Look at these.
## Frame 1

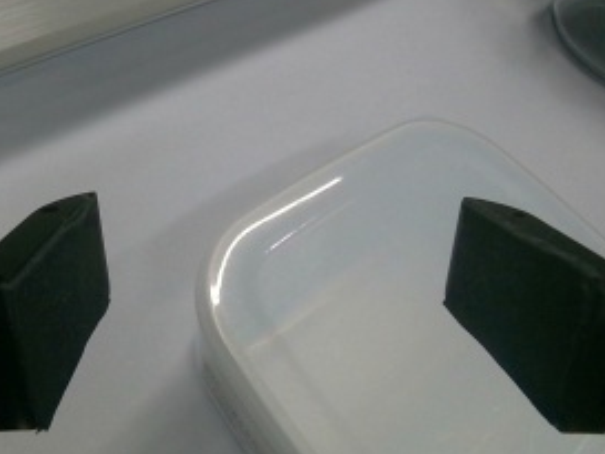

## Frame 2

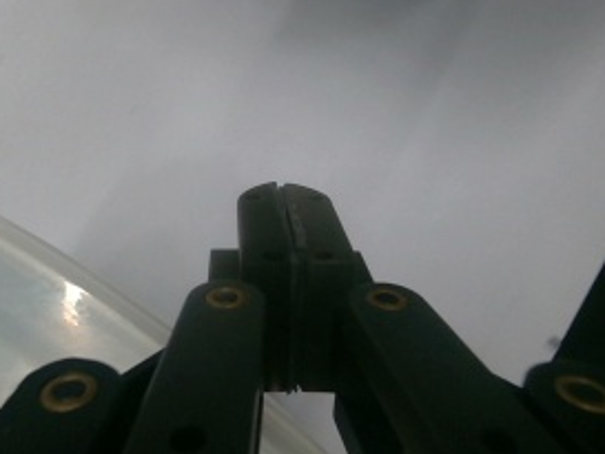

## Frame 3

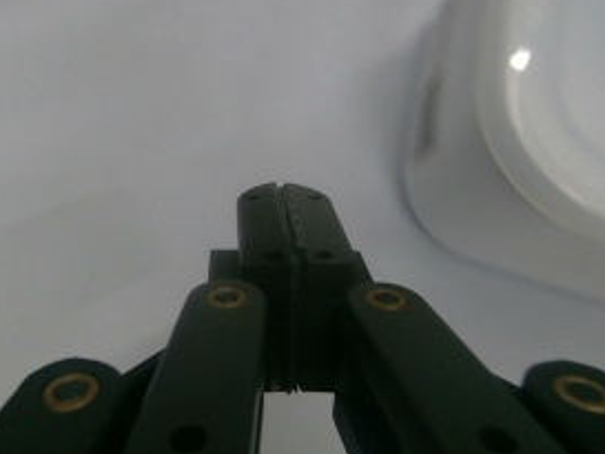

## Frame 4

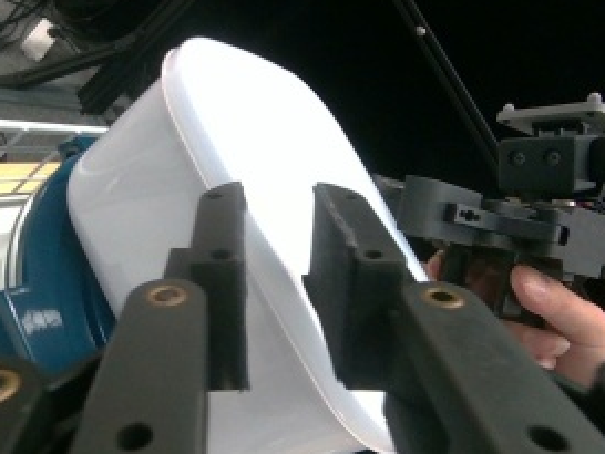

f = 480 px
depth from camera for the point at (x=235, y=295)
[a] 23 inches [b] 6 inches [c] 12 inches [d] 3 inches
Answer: [d] 3 inches
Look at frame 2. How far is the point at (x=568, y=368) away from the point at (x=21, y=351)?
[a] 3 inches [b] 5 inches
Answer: [b] 5 inches
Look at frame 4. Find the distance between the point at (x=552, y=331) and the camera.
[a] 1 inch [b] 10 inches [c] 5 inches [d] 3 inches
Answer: [b] 10 inches
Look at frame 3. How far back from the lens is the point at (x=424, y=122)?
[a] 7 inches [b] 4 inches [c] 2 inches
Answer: [a] 7 inches
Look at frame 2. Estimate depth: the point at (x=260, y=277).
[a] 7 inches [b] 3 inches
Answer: [b] 3 inches
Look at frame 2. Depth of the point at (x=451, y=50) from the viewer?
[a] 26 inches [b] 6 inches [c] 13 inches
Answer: [b] 6 inches
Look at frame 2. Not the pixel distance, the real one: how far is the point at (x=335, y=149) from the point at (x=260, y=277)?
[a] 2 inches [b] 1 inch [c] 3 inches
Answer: [c] 3 inches
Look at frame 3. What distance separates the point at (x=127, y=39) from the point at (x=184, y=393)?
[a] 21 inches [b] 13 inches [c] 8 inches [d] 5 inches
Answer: [d] 5 inches
